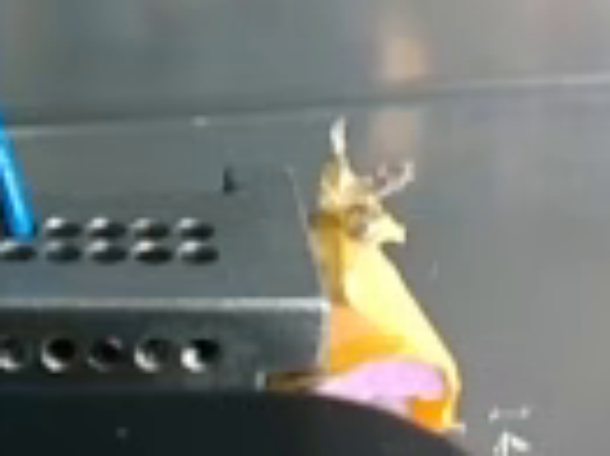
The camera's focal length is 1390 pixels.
Roughly how far is the surface at (x=444, y=151) from the surface at (x=2, y=53) in the actual scene (metres)?
=> The Euclidean distance from the surface at (x=444, y=151) to the surface at (x=2, y=53) measures 0.07 metres.
the depth at the surface at (x=444, y=151) (metres)?
=> Measured from the camera, the surface at (x=444, y=151) is 0.22 metres away.
Can you estimate how far the surface at (x=174, y=90) is from the surface at (x=323, y=421) (metres)?
=> The distance of the surface at (x=323, y=421) from the surface at (x=174, y=90) is about 0.14 metres.
What depth does the camera see the surface at (x=2, y=53) at (metres)?
=> From the viewpoint of this photo, the surface at (x=2, y=53) is 0.22 metres away.
Let me know the depth of the surface at (x=174, y=90). Measure in metres.
=> The surface at (x=174, y=90) appears at a camera distance of 0.22 metres.
